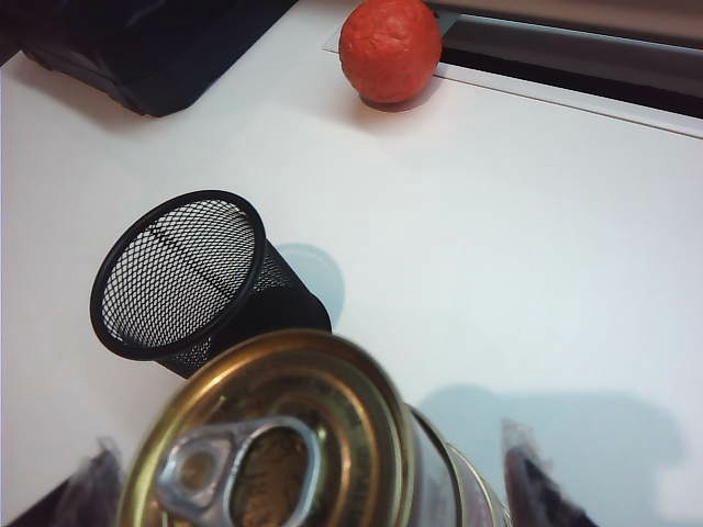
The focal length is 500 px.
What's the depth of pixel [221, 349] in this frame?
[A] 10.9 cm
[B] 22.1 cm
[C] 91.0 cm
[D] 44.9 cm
B
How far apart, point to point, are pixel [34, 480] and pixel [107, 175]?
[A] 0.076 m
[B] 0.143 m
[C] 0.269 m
C
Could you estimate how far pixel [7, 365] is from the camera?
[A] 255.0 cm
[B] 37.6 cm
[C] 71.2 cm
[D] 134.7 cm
B
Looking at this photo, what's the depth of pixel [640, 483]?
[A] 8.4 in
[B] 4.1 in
A
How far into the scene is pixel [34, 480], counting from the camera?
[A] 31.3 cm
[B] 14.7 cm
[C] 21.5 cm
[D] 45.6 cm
A
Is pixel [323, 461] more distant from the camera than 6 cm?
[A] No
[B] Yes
B
